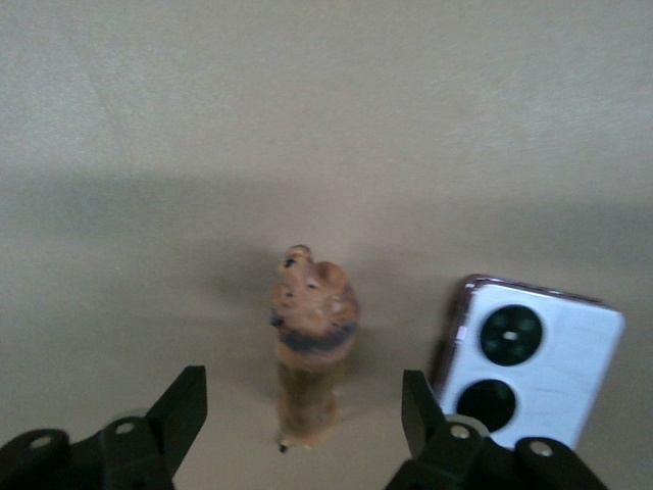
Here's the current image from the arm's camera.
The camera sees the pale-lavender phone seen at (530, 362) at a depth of 19.0 centimetres.
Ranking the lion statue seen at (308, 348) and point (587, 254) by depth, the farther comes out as point (587, 254).
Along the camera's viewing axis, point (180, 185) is 19.3 centimetres out.
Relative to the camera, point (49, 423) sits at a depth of 22.6 centimetres.
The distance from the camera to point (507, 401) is 19.5 centimetres.
